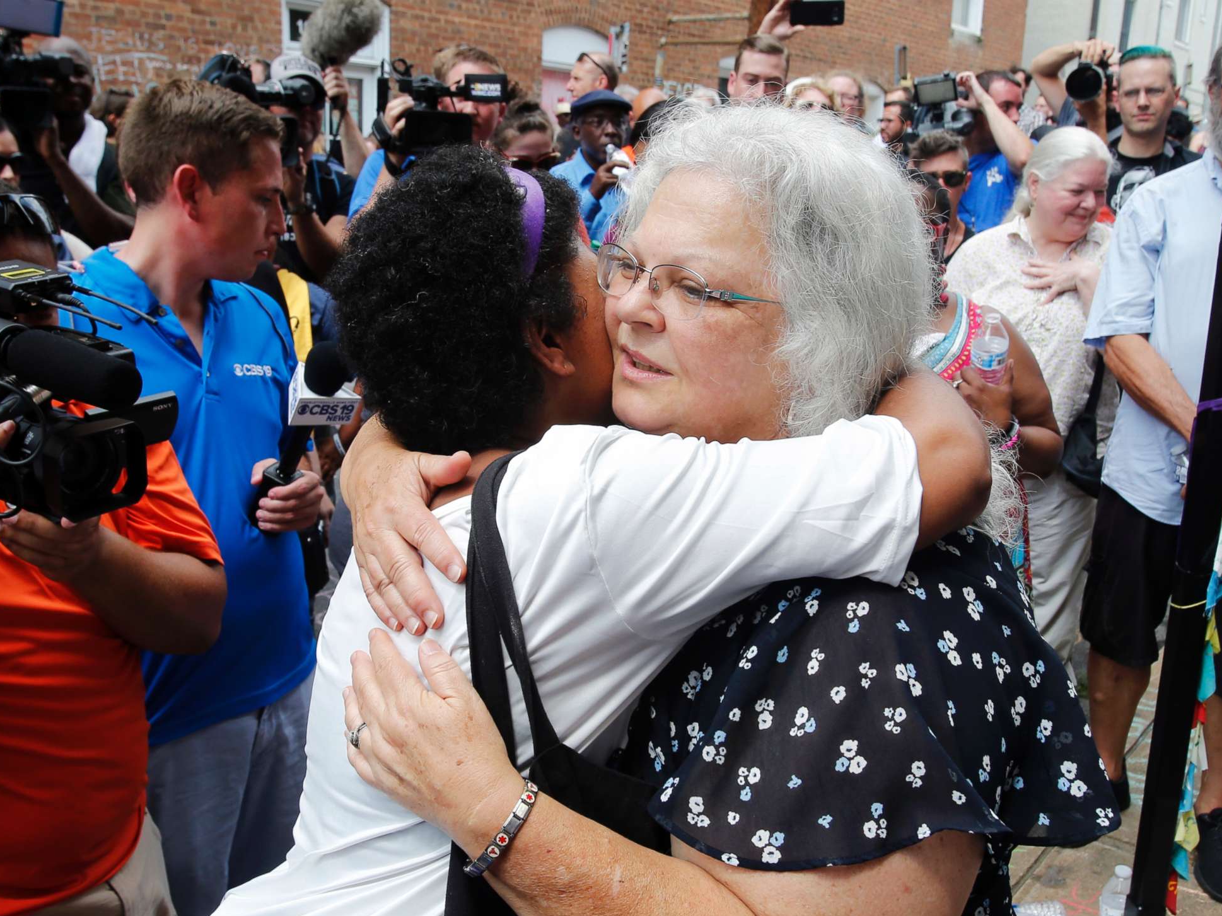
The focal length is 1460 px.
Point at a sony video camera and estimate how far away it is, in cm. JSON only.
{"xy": [28, 399], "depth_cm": 149.5}
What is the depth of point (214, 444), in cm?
228.2
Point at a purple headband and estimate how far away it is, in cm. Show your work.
Pixel: (530, 218)
Edges: (526, 175), (533, 275)
Size in the image = sqrt((533 - 526)**2 + (275 - 175)**2) = 100 px
Actual size ~ 9.4 cm
Distance from the camera = focal length * actual size / size in the image = 1460 * 9.4 / 100 = 137.2 cm
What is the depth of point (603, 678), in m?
1.250
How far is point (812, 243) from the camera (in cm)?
133.5
